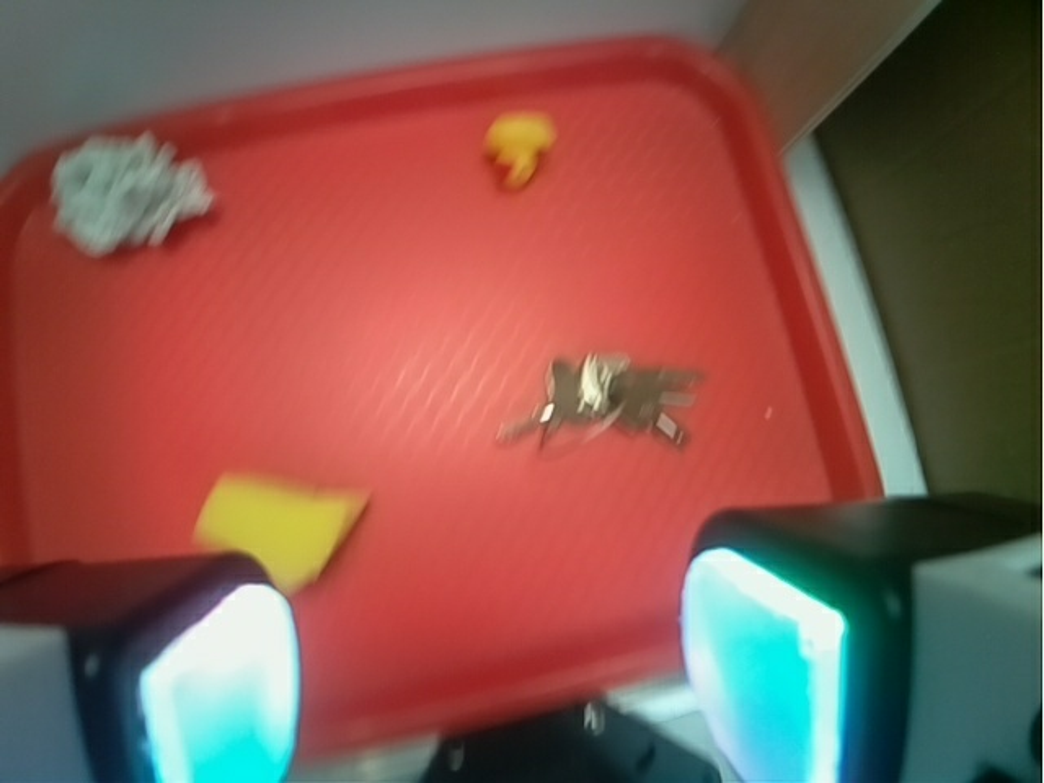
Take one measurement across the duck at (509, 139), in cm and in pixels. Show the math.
Physical size ≈ 3.0 cm
Opposite edges: (489, 126), (539, 160)
Apparent size = √((539 − 489)² + (160 − 126)²) = 60 px
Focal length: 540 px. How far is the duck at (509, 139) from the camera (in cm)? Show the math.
Distance from the camera = focal length × physical size ÷ apparent size = 540 × 3.0 ÷ 60 = 27.0 cm
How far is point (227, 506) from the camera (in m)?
0.225
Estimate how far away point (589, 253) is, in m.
0.264
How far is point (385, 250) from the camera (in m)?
0.255
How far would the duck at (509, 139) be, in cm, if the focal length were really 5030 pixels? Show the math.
Distance from the camera = focal length × physical size ÷ apparent size = 5030 × 3.0 ÷ 60 = 251.5 cm
